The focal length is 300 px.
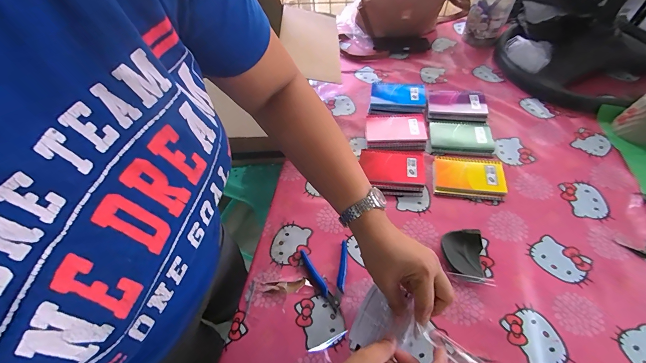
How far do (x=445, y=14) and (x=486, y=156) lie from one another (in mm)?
582

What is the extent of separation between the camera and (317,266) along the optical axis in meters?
0.537

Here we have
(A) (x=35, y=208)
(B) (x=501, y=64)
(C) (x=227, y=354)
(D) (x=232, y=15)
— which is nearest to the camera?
(A) (x=35, y=208)

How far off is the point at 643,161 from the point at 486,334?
49.8 cm

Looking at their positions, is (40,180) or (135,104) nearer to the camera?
(40,180)

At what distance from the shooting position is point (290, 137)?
0.374 meters

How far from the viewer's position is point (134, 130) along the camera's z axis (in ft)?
0.658

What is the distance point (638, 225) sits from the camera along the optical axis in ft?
1.740

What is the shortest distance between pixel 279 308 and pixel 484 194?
43.8cm

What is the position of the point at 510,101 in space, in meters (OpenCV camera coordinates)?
(0.457, -0.194, 0.732)

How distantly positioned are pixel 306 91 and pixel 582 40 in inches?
32.03

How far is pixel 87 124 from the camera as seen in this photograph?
0.592ft

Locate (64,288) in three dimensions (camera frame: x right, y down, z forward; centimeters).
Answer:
(-14.0, 5.8, 16.3)

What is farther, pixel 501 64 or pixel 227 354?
pixel 501 64

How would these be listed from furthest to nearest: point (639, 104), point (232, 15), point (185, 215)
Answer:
point (639, 104), point (232, 15), point (185, 215)

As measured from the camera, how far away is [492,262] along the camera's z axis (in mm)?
511

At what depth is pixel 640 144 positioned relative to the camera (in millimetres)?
629

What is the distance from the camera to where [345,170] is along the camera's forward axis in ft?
1.205

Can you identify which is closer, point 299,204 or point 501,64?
point 299,204

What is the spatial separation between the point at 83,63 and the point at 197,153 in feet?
0.310

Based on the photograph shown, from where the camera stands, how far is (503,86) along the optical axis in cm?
76.5

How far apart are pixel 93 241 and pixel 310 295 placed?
1.241 ft

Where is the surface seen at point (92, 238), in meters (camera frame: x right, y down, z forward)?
(-0.140, 0.035, 0.182)
